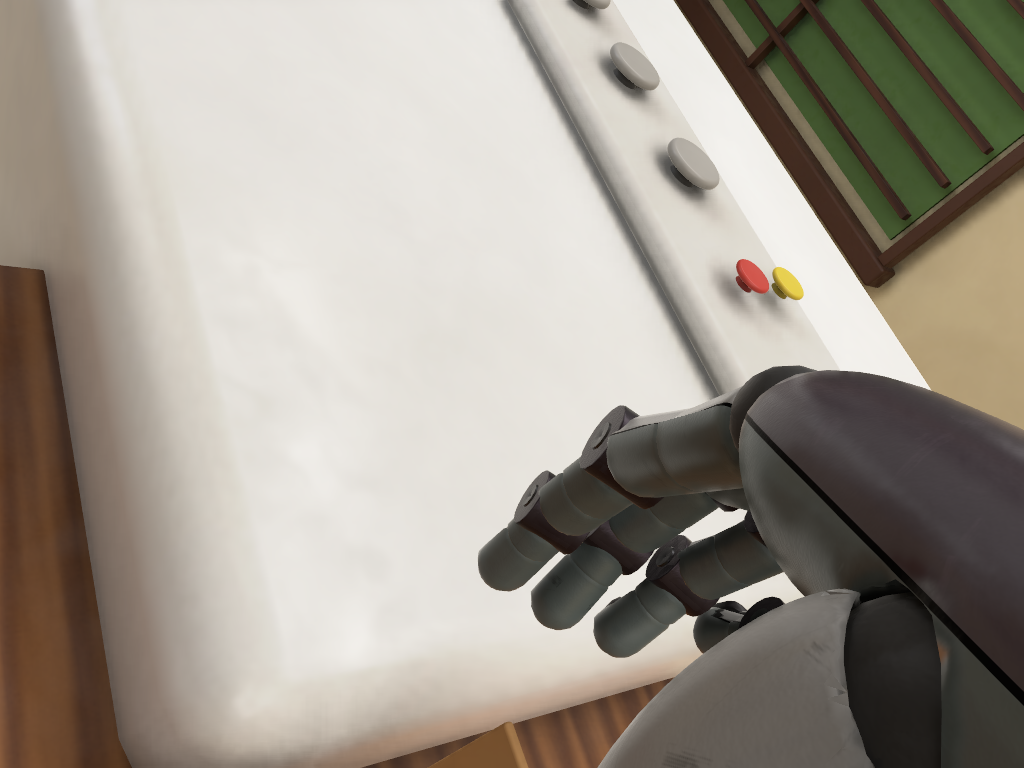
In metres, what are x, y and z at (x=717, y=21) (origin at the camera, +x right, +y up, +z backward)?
(0.676, 1.193, -2.969)

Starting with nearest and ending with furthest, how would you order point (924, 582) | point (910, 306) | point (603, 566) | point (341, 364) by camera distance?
point (924, 582) → point (603, 566) → point (341, 364) → point (910, 306)

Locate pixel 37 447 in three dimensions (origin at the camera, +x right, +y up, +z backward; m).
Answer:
(-0.180, -0.024, -0.342)

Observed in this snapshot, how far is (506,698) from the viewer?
34.2 centimetres

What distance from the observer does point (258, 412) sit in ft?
1.061

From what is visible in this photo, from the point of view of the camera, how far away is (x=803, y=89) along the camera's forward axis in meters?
2.768

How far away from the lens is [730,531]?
19.9 cm

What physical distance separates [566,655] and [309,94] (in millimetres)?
299

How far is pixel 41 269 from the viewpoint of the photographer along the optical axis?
392 millimetres

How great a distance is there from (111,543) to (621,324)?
0.292 meters

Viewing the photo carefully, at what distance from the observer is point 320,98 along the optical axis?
0.460 metres

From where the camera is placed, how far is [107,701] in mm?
306

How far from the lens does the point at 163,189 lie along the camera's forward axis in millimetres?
360

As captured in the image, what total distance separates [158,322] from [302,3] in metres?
0.259

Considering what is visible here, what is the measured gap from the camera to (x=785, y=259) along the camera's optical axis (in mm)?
708

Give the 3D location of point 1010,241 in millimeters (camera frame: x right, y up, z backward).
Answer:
(1282, 366, -2320)

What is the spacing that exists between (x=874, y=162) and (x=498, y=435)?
8.274 feet

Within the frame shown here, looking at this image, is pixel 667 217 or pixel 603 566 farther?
pixel 667 217

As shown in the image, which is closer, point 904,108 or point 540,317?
point 540,317

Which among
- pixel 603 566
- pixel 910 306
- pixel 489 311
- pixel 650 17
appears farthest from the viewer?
pixel 910 306

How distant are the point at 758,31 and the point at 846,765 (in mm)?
3146

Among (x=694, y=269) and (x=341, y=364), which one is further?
(x=694, y=269)

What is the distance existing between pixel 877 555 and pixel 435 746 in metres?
0.318
